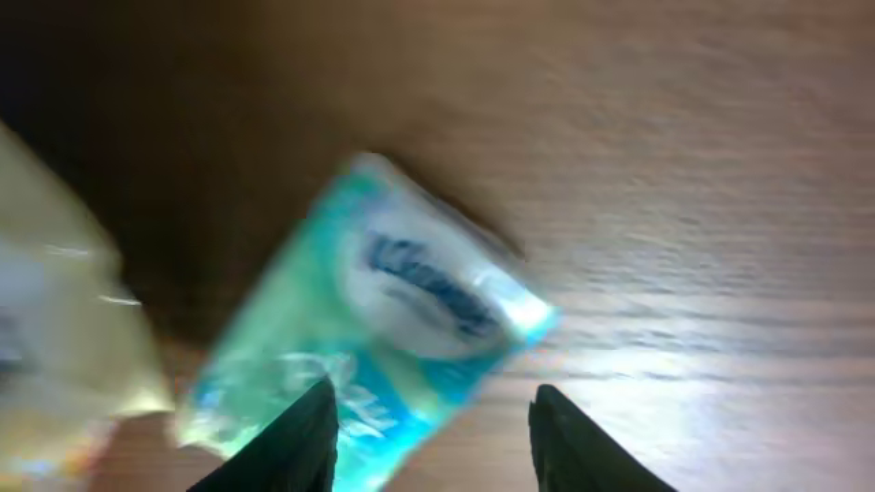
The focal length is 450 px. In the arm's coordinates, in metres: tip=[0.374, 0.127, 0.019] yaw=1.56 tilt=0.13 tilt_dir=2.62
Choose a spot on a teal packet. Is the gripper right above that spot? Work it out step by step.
Teal packet: at (380, 308)
Going straight down, the gripper lands at: (432, 407)
Offset right in the image ≈ -0.010 m
Offset up in the image ≈ 0.023 m
Image right, in the arm's axes = (cos(yaw), sin(yaw)) = (cos(1.56), sin(1.56)) = (0.011, 1.000)
Image up, in the arm's axes = (-sin(yaw), cos(yaw)) = (-1.000, 0.011)
Move = offset right × image right + offset up × image up = -0.010 × (0.011, 1.000) + 0.023 × (-1.000, 0.011) = (-0.023, -0.010) m
Goal = tip + move = (0.374, 0.127) + (-0.023, -0.010) = (0.351, 0.117) m
Distance to move = √((-0.023)² + (-0.010)²) = 0.025 m
Lined up (within 0.02 m)? 0.025 ≥ 0.02, so no
